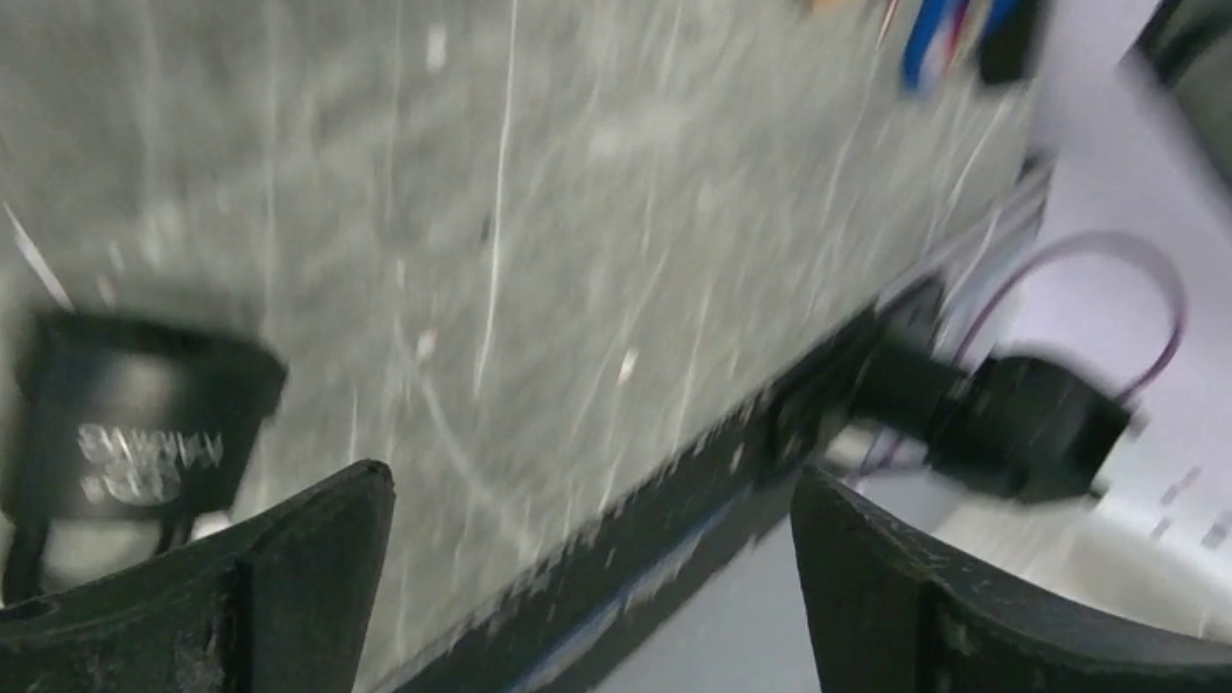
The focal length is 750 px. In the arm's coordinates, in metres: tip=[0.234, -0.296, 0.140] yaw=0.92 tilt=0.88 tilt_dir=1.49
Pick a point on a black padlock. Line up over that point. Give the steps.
Black padlock: pixel (148, 406)
Where the gripper would land: (311, 318)
Gap right in the picture ~ -0.054 m
Gap up in the picture ~ -0.002 m
Picture right, in the arm's axes = (cos(yaw), sin(yaw)) = (cos(0.92), sin(0.92)) = (0.606, 0.796)
Picture up, in the arm's axes = (-sin(yaw), cos(yaw)) = (-0.796, 0.606)
Move = gap right * picture right + gap up * picture up = -0.054 * (0.606, 0.796) + (-0.002) * (-0.796, 0.606) = (-0.031, -0.044) m
Target = tip + move = (0.234, -0.296) + (-0.031, -0.044) = (0.203, -0.340) m
Distance to move = sqrt((-0.031)**2 + (-0.044)**2) = 0.054 m
Lined up before moving (within 0.02 m)? 0.054 >= 0.02, so no
